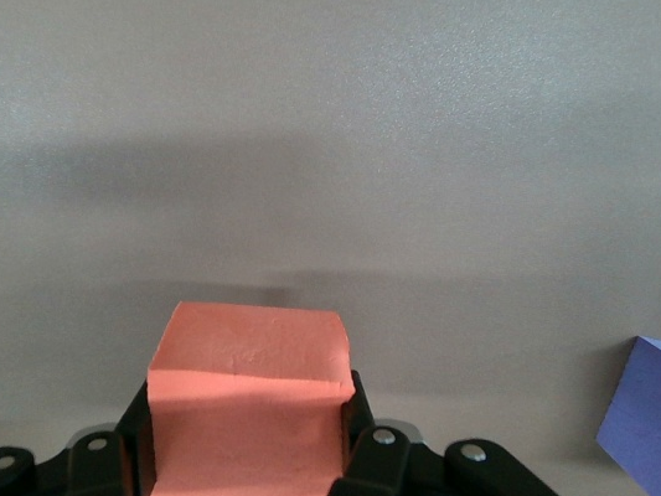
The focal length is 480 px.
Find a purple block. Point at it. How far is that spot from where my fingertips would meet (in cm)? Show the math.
Where the fingertips would meet: at (252, 393), depth ≈ 16.4 cm
Purple block: at (638, 433), depth ≈ 21.5 cm
Ahead = object depth − fingertip depth = 21.5 − 16.4 = 5.1 cm
Right of the fingertips ≈ 17.1 cm
Down from the fingertips ≈ 3.7 cm
Distance = √(ahead² + right² + down²) = √(5.1² + 17.1² + 3.7²) = 18.2 cm
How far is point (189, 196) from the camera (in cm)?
22.6
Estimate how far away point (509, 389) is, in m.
0.239
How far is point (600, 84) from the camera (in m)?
0.210
